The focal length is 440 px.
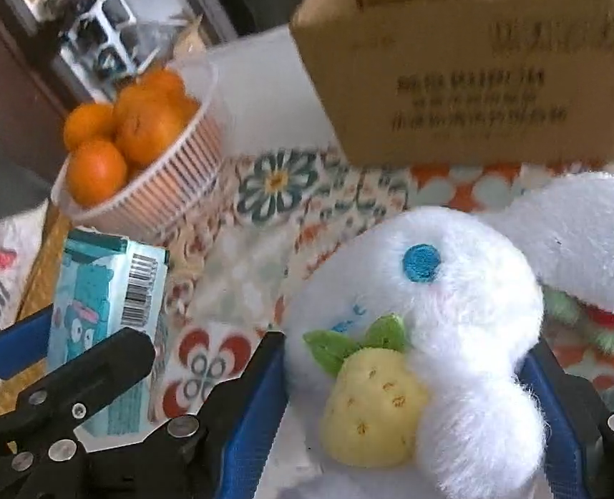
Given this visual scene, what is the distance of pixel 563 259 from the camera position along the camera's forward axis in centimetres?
9.1

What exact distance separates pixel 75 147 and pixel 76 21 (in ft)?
4.58

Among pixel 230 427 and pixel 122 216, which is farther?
pixel 122 216

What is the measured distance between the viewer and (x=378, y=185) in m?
0.37

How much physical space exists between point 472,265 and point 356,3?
0.38 meters

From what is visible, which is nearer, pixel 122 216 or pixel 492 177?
pixel 492 177

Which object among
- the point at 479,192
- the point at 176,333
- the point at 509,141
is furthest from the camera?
the point at 176,333

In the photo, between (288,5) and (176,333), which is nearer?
(176,333)

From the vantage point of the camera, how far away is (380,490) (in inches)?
2.99

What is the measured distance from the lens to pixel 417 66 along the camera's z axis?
0.27 metres

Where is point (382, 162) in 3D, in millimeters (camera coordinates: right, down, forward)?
(63, -74, 365)

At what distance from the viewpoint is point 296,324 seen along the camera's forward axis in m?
0.11

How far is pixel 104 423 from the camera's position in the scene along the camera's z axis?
0.447 ft

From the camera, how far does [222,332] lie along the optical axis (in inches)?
14.14

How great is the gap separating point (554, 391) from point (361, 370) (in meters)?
0.04

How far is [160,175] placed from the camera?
419mm

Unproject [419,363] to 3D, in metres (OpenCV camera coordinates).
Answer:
(0.021, 0.022, 0.079)

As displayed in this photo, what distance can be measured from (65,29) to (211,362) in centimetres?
177.9

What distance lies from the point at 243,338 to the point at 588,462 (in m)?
0.31

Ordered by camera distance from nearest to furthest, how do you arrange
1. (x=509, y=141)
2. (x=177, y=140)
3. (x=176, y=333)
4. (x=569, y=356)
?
(x=569, y=356) → (x=509, y=141) → (x=176, y=333) → (x=177, y=140)

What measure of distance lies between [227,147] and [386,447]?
0.47m

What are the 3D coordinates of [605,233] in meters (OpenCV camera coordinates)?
(0.069, -0.003, 0.086)

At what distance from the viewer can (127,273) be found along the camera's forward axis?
0.465ft
